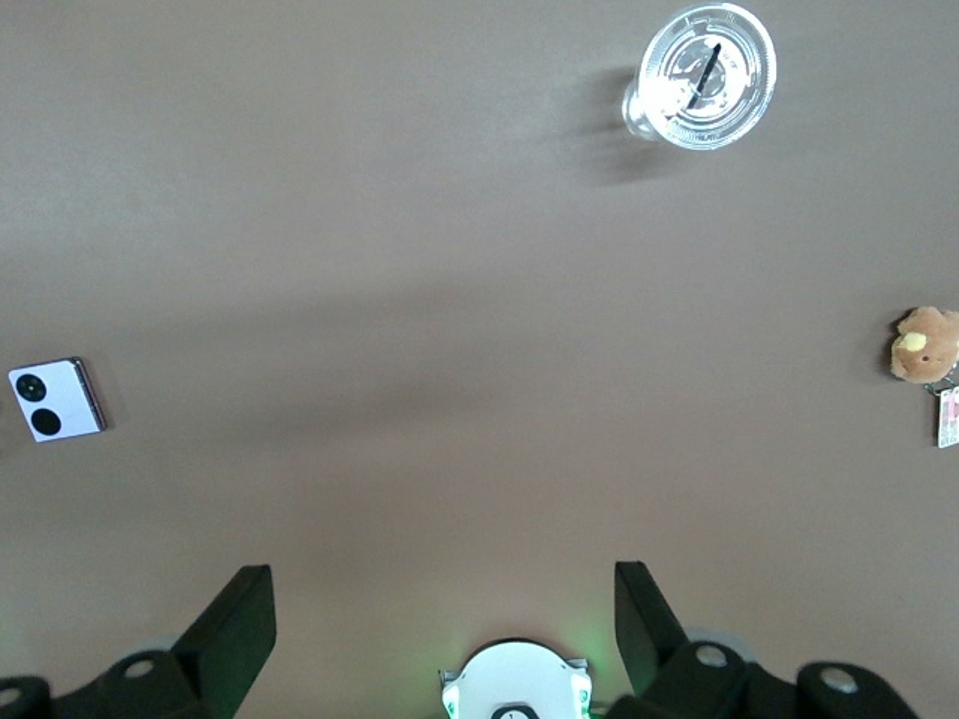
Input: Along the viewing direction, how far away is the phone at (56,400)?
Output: I'd estimate 24.1 in.
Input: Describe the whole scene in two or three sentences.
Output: A plain greyish-brown surface is seen from above, with a clear, round container holding a thin dark item at the top right and a small brown plush with a tag at the right edge. A folded phone with a pale cover and two round black camera lenses lies on the left. Black gripper fingers reach in from the bottom corners, with a white device glowing green between them.
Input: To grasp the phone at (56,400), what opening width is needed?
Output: 3.1 in, roughly.
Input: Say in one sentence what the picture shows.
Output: The picture shows a robot gripper's view of a mostly empty greyish-brown surface with a few small objects spread around its edges.
